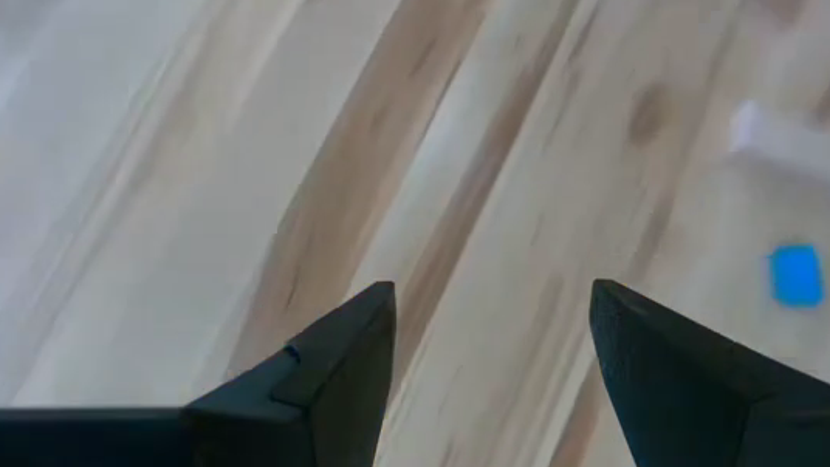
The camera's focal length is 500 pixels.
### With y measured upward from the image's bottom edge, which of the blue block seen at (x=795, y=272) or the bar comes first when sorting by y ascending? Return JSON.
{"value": "the blue block"}

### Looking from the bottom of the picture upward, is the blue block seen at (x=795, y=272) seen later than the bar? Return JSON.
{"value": "no"}

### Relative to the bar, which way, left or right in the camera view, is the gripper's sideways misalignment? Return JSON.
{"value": "left"}

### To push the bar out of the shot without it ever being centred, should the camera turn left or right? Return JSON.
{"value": "left"}

